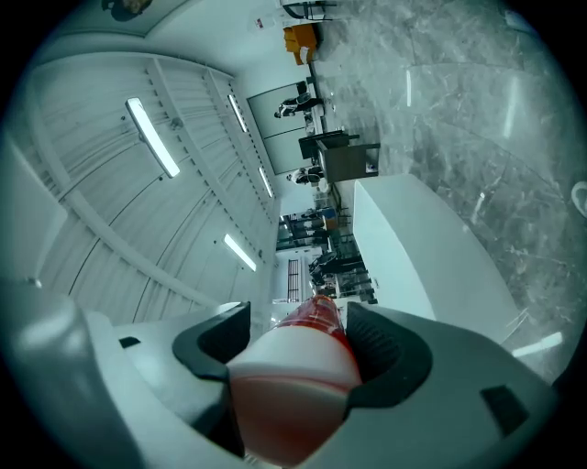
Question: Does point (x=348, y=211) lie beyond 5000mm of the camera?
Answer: No.

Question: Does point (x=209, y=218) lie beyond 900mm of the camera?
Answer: Yes.

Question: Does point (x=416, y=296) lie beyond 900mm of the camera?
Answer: No.

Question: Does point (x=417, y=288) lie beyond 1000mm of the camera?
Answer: No.

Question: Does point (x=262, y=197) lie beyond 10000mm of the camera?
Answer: No.

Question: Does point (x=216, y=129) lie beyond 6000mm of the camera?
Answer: No.

